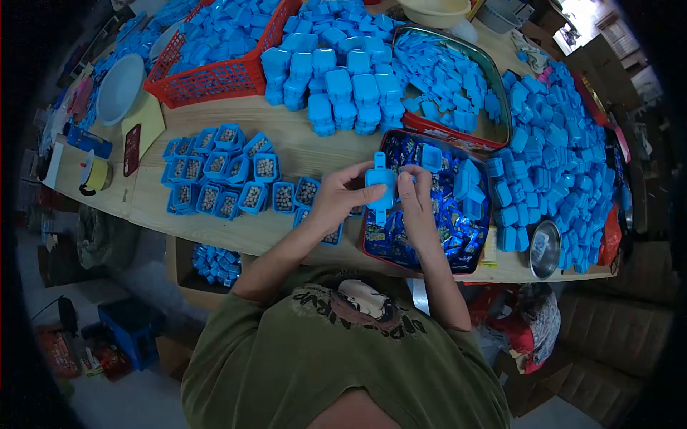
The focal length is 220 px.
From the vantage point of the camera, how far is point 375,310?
0.30 meters

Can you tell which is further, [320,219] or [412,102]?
[412,102]

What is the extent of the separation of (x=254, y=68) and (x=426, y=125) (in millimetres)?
387

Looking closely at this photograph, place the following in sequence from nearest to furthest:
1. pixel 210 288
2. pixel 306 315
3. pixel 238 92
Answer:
pixel 306 315
pixel 238 92
pixel 210 288

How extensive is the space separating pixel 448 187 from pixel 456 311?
251mm

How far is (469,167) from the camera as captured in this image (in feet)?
1.34

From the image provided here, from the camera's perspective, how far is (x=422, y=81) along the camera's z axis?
442 millimetres

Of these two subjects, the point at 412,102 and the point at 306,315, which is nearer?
the point at 306,315

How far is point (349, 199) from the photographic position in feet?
0.96

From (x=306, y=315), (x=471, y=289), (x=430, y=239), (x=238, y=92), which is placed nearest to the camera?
(x=306, y=315)

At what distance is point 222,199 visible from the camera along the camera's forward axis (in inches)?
15.31

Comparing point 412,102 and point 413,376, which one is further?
point 412,102

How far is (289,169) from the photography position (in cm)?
44.1

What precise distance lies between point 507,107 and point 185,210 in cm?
81.7

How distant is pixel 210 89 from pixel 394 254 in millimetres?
594

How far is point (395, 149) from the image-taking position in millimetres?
404

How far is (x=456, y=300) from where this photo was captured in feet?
1.04

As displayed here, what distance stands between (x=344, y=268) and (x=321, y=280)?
0.05 m

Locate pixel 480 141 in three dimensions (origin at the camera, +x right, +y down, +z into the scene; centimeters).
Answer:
(29.5, -18.2, 41.8)

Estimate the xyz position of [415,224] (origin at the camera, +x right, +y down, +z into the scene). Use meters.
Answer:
(0.086, 0.006, 0.284)

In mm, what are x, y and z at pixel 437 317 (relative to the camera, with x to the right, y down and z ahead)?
(147, 167, 330)

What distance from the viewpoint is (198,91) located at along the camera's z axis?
38.8 centimetres

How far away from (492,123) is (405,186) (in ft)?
1.44
